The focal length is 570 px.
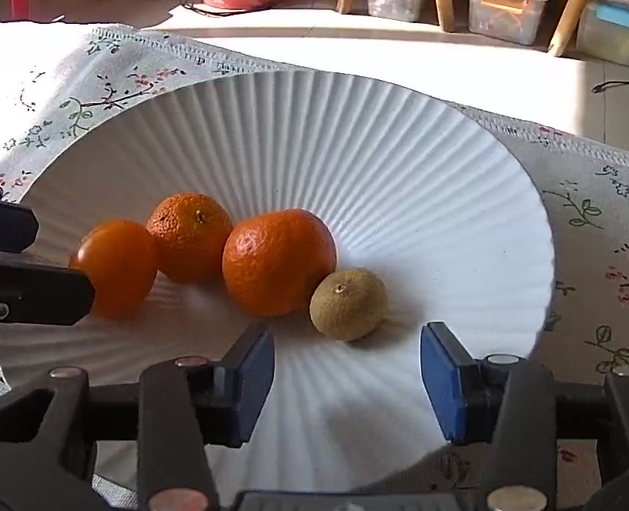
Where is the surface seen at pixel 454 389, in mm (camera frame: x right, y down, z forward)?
(25, 25, 101)

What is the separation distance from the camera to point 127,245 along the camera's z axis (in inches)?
7.72

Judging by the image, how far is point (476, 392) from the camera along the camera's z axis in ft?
0.325

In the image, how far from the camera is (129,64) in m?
0.351

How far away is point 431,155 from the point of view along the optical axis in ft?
0.785

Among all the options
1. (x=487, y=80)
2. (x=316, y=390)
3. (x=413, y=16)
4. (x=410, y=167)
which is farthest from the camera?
(x=413, y=16)

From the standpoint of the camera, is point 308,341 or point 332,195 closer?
point 308,341

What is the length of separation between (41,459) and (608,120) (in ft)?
3.213

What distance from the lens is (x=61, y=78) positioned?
34.5 centimetres

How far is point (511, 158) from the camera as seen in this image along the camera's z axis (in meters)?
0.218

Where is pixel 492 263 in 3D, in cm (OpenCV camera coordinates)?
(6.3, 0.3, 19.7)

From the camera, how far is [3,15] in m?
1.251

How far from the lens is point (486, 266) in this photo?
197mm

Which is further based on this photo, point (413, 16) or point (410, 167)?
point (413, 16)

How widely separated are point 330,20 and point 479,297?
41.27 inches

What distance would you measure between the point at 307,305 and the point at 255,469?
0.076 meters

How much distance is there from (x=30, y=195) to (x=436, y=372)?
186mm

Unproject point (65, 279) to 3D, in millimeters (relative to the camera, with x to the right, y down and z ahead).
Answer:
(-76, 9, 165)

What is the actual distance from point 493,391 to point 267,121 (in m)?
0.199

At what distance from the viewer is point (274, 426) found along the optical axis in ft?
0.554

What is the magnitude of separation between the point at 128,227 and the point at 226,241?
0.037m

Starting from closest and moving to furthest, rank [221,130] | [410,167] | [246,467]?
1. [246,467]
2. [410,167]
3. [221,130]

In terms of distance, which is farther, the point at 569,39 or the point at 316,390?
the point at 569,39
